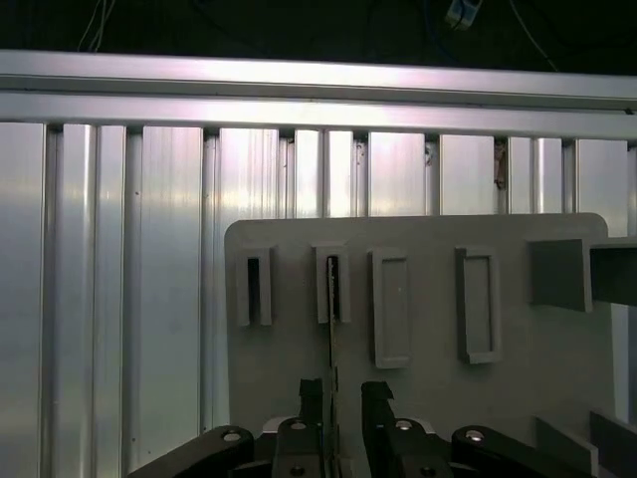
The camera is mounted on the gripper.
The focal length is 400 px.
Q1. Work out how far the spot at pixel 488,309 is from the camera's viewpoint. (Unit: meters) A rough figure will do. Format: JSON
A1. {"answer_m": 0.20}

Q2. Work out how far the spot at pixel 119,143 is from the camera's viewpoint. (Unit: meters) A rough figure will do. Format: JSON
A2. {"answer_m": 0.21}

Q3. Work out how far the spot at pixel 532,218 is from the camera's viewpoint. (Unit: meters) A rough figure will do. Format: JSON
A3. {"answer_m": 0.21}

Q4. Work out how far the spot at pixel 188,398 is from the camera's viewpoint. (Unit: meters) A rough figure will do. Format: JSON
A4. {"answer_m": 0.20}

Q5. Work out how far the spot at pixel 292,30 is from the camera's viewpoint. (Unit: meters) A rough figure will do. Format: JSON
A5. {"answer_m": 1.04}

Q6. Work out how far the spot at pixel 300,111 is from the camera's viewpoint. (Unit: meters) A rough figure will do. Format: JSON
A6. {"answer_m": 0.21}

